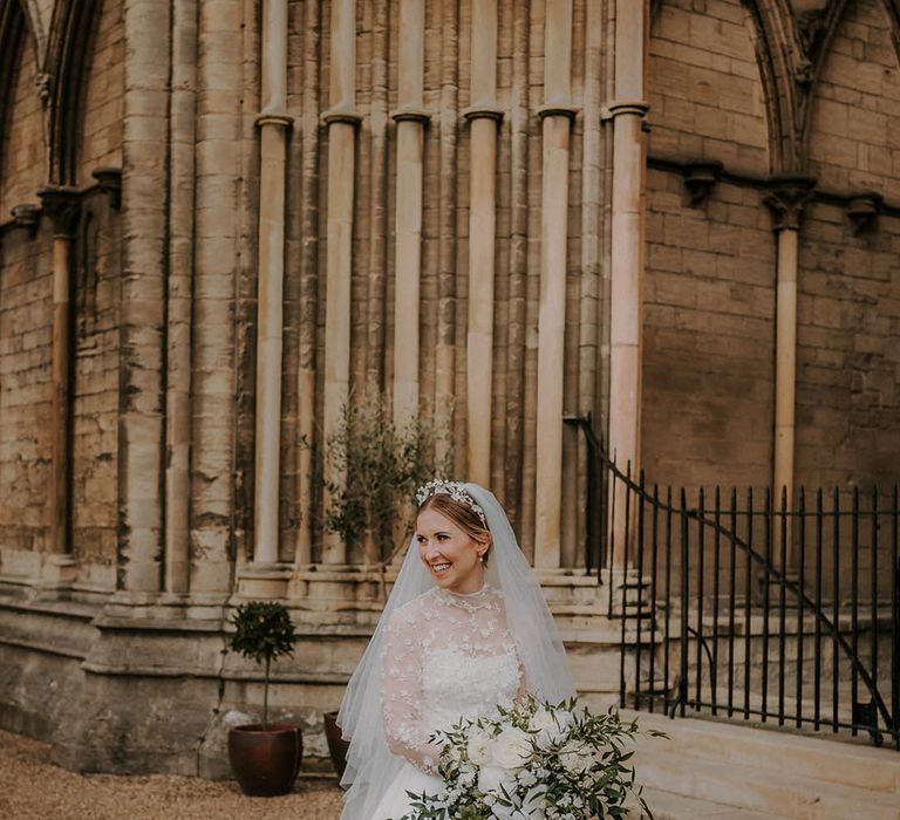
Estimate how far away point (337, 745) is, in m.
8.180
